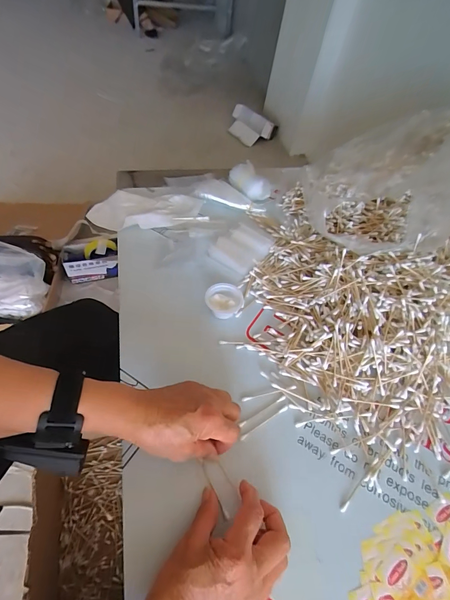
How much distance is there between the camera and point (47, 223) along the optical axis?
48.07 inches

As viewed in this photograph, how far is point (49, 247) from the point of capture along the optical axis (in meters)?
0.926

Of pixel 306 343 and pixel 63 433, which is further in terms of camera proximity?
pixel 306 343

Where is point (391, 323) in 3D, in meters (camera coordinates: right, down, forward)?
(0.229, 0.032, 0.434)

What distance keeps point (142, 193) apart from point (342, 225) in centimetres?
37.6

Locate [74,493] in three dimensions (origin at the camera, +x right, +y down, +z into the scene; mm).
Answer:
(-324, 417, 681)

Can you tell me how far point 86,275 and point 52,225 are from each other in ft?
1.247

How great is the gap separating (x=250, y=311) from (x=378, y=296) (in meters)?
0.180

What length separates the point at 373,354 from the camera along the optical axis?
40.3 centimetres

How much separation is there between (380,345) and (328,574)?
253 mm

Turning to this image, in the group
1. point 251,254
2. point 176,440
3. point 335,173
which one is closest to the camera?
point 176,440

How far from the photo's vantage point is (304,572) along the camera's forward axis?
308mm

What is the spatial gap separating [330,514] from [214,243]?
392 mm

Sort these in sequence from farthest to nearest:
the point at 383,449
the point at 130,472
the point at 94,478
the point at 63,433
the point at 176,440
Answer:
the point at 94,478
the point at 383,449
the point at 130,472
the point at 176,440
the point at 63,433

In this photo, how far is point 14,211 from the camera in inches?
46.94

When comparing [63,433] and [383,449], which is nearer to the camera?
[63,433]

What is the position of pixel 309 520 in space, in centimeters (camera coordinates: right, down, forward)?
(8.9, 23.3, 33.4)

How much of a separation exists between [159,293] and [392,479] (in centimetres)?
38.7

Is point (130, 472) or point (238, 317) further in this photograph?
point (238, 317)

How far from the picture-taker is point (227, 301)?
456 millimetres

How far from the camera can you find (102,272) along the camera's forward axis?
101.6 cm

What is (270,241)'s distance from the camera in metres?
0.540

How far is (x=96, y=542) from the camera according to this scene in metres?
0.635
